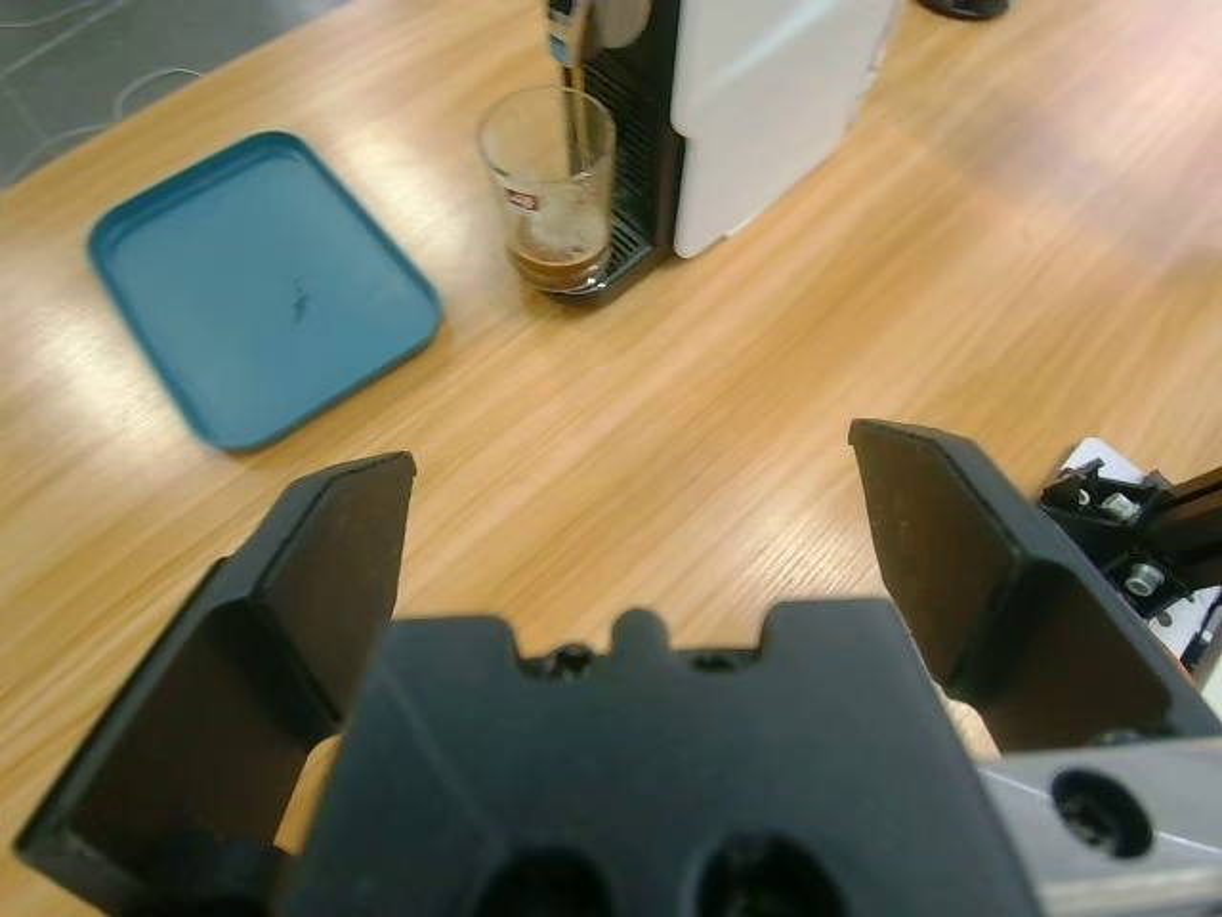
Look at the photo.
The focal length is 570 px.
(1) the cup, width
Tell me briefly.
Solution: Looks like 0.062 metres.
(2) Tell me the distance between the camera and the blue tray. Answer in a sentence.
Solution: That's 0.388 metres.
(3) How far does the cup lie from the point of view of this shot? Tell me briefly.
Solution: Depth: 0.326 metres.
